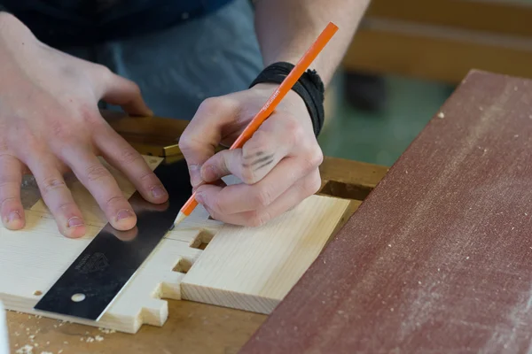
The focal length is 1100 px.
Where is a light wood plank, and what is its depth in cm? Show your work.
Pixel: (262, 257)
Edge pixels: (184, 298), (348, 204)
Apparent size = √((348 − 184)² + (298 − 204)²) = 189 px
Actual size ≈ 12.1 cm
Depth = focal length × actual size / apparent size = 1100 × 12.1 / 189 = 70.4 cm
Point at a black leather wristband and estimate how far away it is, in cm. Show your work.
Pixel: (301, 88)
Edge pixels: (268, 65), (324, 110)
Apparent size = √((324 − 268)² + (110 − 65)²) = 72 px
Actual size ≈ 5.4 cm
Depth = focal length × actual size / apparent size = 1100 × 5.4 / 72 = 82.5 cm
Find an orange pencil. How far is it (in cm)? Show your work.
Pixel: (271, 103)
Edge pixels: (174, 224), (333, 24)
Apparent size = √((333 − 174)² + (224 − 24)²) = 256 px
Actual size ≈ 16.9 cm
Depth = focal length × actual size / apparent size = 1100 × 16.9 / 256 = 72.6 cm
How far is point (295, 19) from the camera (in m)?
0.923
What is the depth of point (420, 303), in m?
0.647
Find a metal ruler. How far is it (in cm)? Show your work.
Pixel: (118, 251)
Edge pixels: (61, 313), (187, 168)
Apparent size = √((187 − 61)² + (313 − 168)²) = 192 px
Actual size ≈ 12.4 cm
Depth = focal length × actual size / apparent size = 1100 × 12.4 / 192 = 71.0 cm
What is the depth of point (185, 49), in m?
1.099
